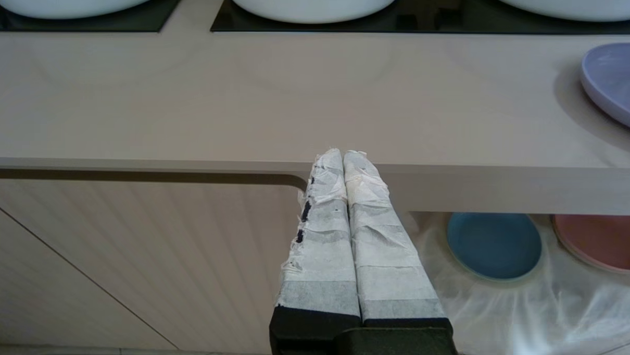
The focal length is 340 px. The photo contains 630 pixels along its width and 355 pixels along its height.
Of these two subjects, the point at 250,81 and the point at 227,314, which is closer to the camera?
the point at 250,81

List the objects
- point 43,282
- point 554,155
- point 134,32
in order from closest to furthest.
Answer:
point 554,155, point 134,32, point 43,282

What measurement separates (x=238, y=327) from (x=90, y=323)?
364mm

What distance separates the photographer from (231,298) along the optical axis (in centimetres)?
62.3

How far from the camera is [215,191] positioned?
1.213ft

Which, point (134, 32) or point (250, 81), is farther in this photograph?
point (134, 32)

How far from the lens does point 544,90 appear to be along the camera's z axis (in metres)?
0.411

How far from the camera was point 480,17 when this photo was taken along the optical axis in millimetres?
530

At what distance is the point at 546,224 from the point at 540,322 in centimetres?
20.7

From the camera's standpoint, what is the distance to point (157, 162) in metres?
0.344

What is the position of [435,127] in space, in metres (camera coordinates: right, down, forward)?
(0.130, -0.054, 0.368)

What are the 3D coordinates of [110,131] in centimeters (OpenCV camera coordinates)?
(-22.6, -5.1, 37.4)

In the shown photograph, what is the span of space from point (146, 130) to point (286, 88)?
0.549 feet

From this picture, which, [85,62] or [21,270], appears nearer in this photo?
[85,62]

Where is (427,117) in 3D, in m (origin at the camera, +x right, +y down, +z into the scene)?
(0.126, -0.068, 0.381)

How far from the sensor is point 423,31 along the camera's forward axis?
19.79 inches

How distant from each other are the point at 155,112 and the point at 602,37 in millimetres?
621

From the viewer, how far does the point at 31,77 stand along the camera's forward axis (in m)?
0.445

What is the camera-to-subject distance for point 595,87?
1.218ft

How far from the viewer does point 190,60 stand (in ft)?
1.519

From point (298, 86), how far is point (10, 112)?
34.4 centimetres

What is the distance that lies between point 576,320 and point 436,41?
2.053 ft

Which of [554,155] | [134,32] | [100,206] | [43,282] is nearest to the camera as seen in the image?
[554,155]
